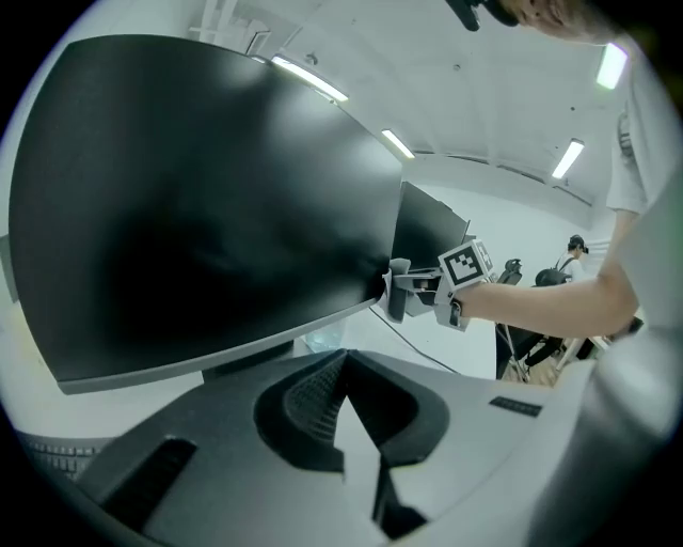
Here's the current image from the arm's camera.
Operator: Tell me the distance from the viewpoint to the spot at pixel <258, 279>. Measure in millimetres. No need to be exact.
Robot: 154 mm
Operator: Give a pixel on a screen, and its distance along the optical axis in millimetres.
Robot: <202, 213>, 102 mm
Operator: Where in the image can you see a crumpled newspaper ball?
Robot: Not in this picture
